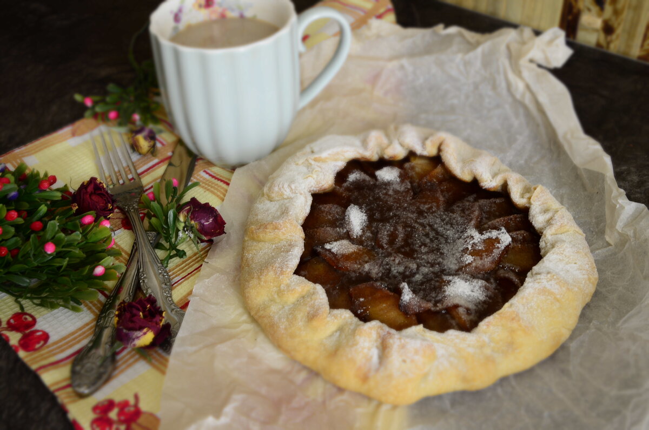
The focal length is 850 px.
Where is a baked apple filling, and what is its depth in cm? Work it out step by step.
Position in the image: (415, 245)
Endpoints: (304, 229), (538, 260)
Size in the image = √((538 − 304)² + (260 − 229)²) = 236 px
Actual size ≈ 13.7 cm
Distance = focal length × actual size ÷ size in the image = 850 × 13.7 ÷ 236 = 49.3 cm
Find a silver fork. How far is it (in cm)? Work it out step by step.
Position in the image: (130, 207)
Endpoints: (103, 133), (174, 338)
Size in the image = √((174 − 103)² + (338 − 133)²) = 217 px
Actual size ≈ 13.1 cm
Distance = focal length × actual size ÷ size in the image = 850 × 13.1 ÷ 217 = 51.3 cm
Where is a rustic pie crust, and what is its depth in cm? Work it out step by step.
Position in the image: (409, 346)
Endpoints: (243, 258), (583, 304)
Size in the image = √((583 − 243)² + (304 − 258)²) = 343 px
Actual size ≈ 18.7 cm
Distance = focal length × actual size ÷ size in the image = 850 × 18.7 ÷ 343 = 46.3 cm
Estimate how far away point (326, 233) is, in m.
0.503
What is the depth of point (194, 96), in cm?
51.1
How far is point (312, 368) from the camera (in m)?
0.454
